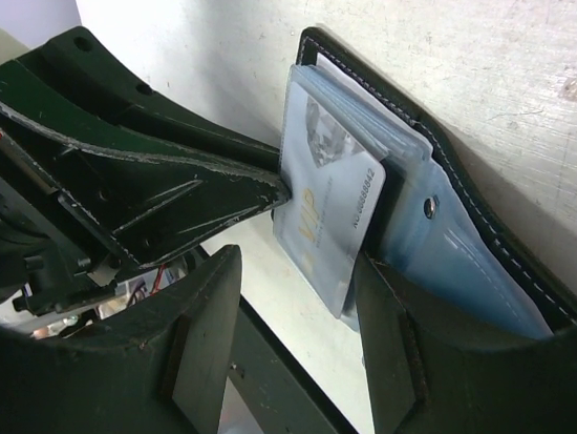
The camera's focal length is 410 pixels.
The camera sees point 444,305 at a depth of 3.6 inches.
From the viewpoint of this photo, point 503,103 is 3.7 inches away.
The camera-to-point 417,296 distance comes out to 3.8 inches.
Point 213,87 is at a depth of 9.5 inches.
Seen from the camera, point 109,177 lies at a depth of 7.1 inches.
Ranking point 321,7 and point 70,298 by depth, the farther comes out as point 70,298.
